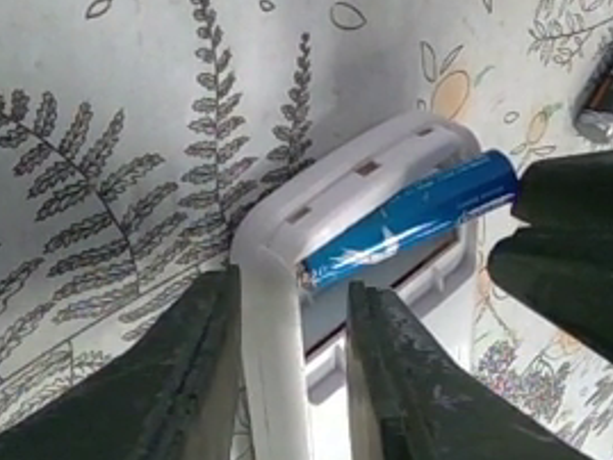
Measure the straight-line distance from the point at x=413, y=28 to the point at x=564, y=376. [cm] ~16.8 centimetres
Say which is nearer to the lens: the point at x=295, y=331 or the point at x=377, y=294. the point at x=377, y=294
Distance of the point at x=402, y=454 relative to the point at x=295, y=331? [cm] ~7.7 centimetres
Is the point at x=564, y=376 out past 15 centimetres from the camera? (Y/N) Y
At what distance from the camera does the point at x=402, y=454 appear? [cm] ~8.4 centimetres
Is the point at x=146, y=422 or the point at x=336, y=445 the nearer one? the point at x=146, y=422
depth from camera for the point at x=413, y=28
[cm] ~17.8 centimetres
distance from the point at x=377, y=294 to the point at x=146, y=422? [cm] ~5.3 centimetres
